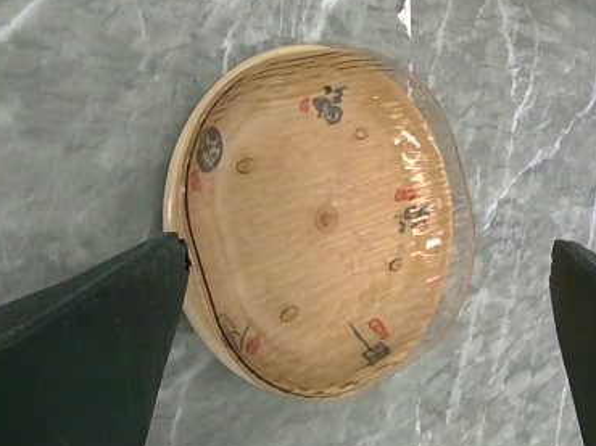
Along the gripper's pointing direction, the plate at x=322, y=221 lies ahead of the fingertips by 0.085 m.
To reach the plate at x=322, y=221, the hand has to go left.
